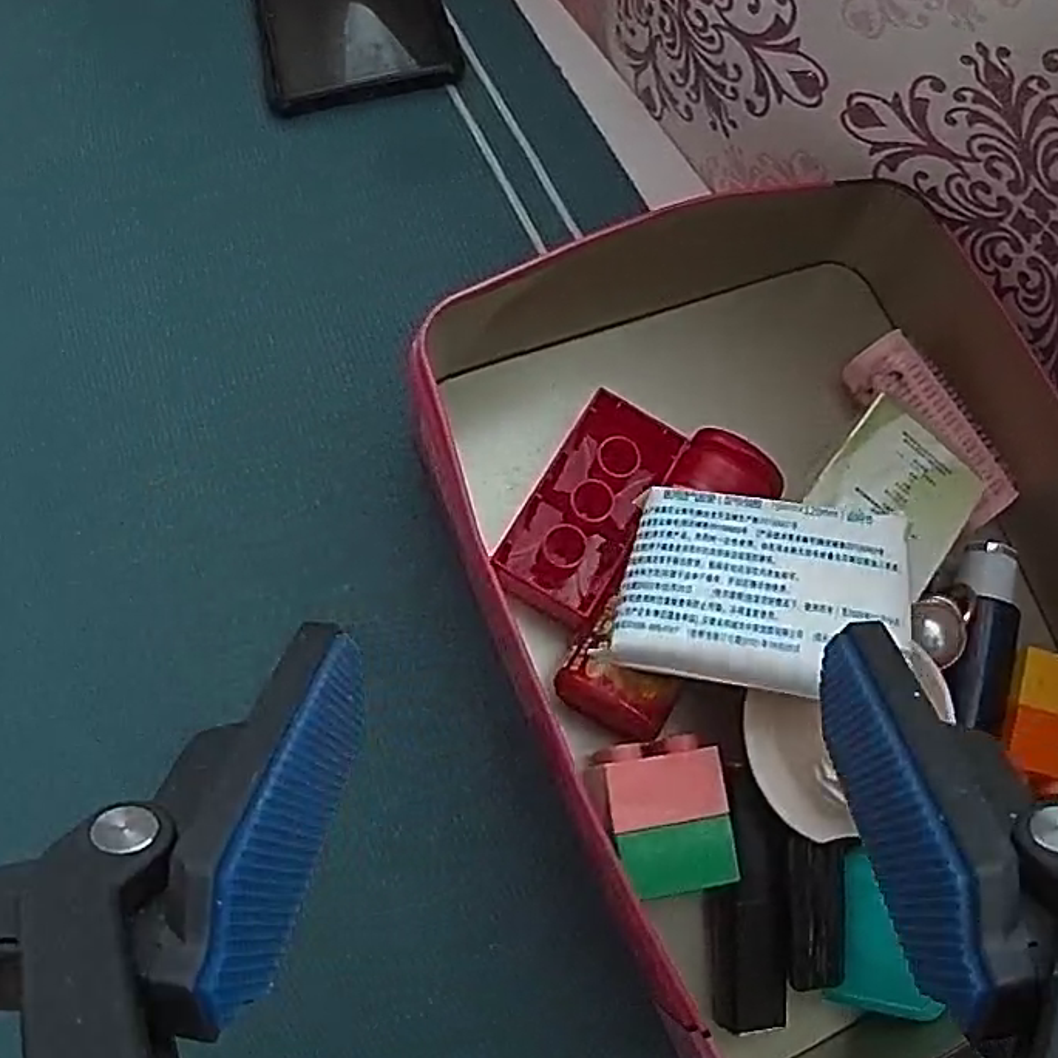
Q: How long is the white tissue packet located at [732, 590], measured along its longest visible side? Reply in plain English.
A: Roughly 7.2 centimeters at its longest.
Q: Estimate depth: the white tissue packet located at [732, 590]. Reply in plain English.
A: The depth is 22.7 centimeters.
